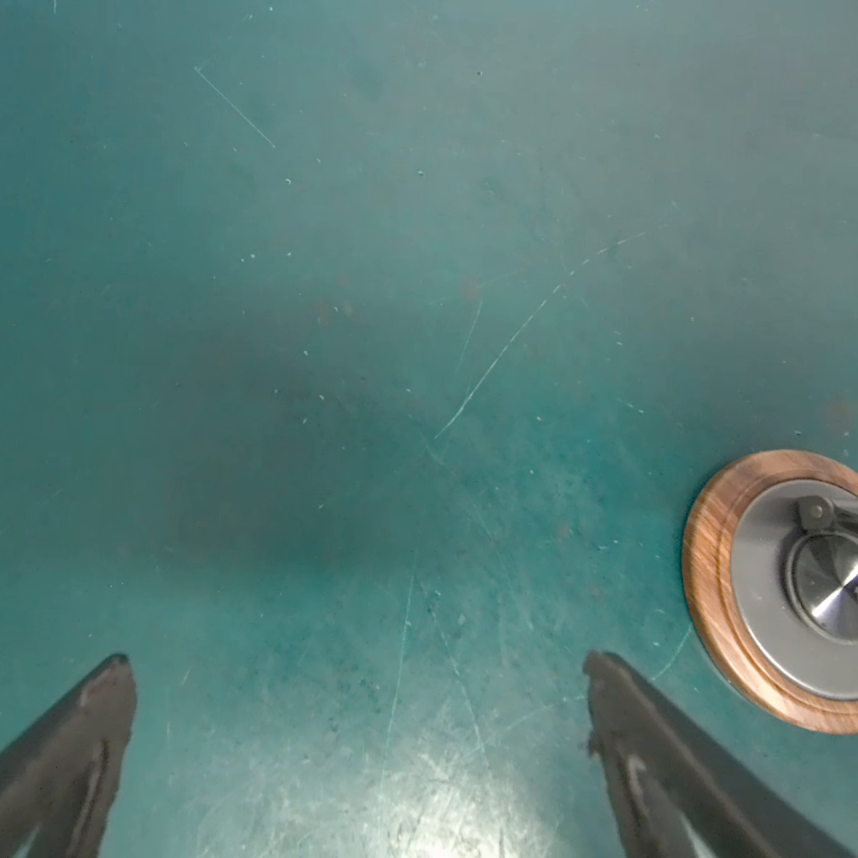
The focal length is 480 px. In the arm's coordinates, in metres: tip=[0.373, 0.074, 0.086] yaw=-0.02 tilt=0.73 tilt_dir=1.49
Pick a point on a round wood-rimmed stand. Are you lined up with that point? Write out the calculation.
Round wood-rimmed stand: pixel (806, 587)
Going straight down, the gripper lands at: (347, 637)
Gap right in the image ≈ 0.163 m
Gap up in the image ≈ 0.013 m
Image right, in the arm's axes = (cos(yaw), sin(yaw)) = (cos(-0.02), sin(-0.02)) = (1.000, -0.020)
Image up, in the arm's axes = (-sin(yaw), cos(yaw)) = (0.020, 1.000)
Move = gap right · image right + gap up · image up = 0.163 · (1.000, -0.020) + 0.013 · (0.020, 1.000) = (0.163, 0.010) m
Goal = tip + move = (0.373, 0.074) + (0.163, 0.010) = (0.536, 0.084) m
Distance to move = √(0.163² + 0.010²) = 0.163 m
Lined up (within 0.02 m)? 0.163 ≥ 0.02, so no
